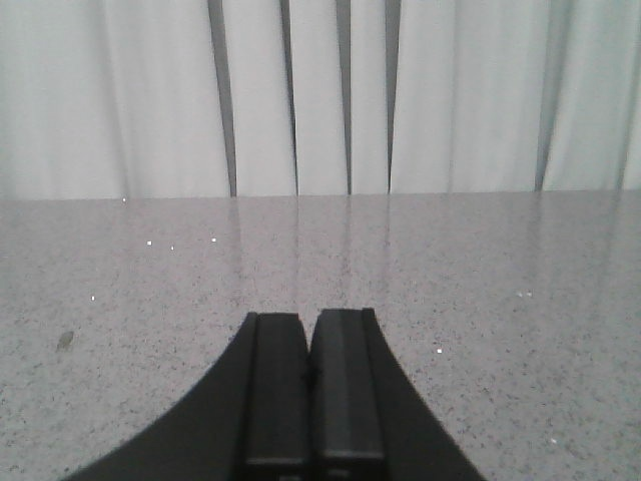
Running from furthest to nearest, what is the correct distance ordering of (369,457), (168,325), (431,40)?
(431,40) > (168,325) > (369,457)

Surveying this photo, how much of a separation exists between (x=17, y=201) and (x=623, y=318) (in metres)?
0.780

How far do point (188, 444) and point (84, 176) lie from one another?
761mm

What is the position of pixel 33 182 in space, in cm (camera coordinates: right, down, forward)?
(-41.4, -5.4, 75.3)

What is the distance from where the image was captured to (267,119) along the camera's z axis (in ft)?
2.364

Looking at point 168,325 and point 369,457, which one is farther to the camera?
point 168,325

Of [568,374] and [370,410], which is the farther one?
[568,374]

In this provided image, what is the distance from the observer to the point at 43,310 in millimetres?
425

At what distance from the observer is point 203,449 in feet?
0.214

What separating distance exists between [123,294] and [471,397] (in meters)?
0.306

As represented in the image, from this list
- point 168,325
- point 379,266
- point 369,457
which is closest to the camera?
point 369,457

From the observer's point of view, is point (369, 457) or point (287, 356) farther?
point (287, 356)

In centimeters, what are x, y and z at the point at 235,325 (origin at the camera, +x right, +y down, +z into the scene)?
(-5.8, 8.5, 39.5)

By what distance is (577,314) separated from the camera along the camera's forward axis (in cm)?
40.3

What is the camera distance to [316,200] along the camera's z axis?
73.1 centimetres

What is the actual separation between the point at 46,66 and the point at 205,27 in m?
0.231

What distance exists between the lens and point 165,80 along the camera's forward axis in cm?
72.3

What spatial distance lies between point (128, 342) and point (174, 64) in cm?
46.3

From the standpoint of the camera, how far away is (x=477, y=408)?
300 mm

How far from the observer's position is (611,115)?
2.420ft

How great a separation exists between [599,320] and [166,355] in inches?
13.08

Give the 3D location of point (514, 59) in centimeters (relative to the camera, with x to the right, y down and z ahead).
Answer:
(29.2, -22.6, 71.0)

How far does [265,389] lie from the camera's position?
8.4 cm
